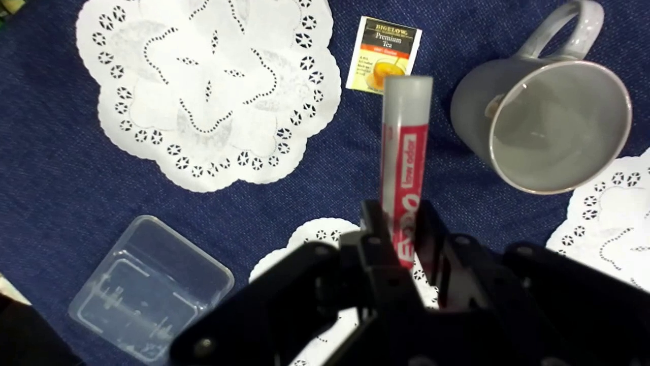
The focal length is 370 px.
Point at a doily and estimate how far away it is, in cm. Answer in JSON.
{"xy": [213, 70], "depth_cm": 34.8}
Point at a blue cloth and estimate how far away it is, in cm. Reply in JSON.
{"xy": [77, 188], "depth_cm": 39.4}
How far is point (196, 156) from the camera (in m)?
0.376
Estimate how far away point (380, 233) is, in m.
0.134
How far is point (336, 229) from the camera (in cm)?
40.1
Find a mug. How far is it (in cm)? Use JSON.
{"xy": [542, 108], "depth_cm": 30.1}
